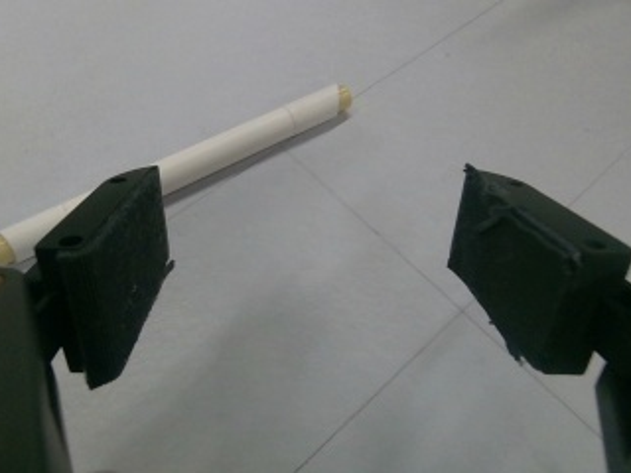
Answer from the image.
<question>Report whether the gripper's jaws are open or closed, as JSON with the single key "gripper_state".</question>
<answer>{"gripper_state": "open"}</answer>
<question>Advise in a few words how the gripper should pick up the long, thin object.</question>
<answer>Grasp it gently across its width.</answer>
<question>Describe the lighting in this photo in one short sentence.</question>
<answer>The lighting is dim and fairly even, with only soft shadows.</answer>
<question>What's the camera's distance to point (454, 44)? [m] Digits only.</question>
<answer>0.209</answer>
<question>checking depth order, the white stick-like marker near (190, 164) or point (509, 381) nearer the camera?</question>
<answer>point (509, 381)</answer>
